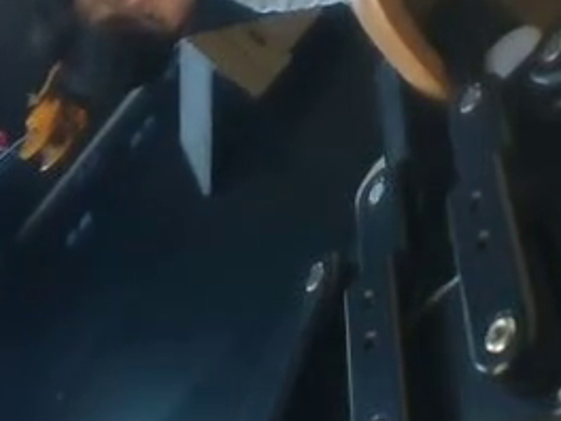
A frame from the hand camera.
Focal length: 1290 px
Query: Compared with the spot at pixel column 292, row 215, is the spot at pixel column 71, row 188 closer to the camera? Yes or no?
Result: No.
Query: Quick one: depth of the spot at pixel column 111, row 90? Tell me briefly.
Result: Looks like 5.9 ft.
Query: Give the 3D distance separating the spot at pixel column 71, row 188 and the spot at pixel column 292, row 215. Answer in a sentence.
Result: That's roughly 6.1 ft.
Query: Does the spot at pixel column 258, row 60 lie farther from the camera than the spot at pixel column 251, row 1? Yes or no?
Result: Yes.
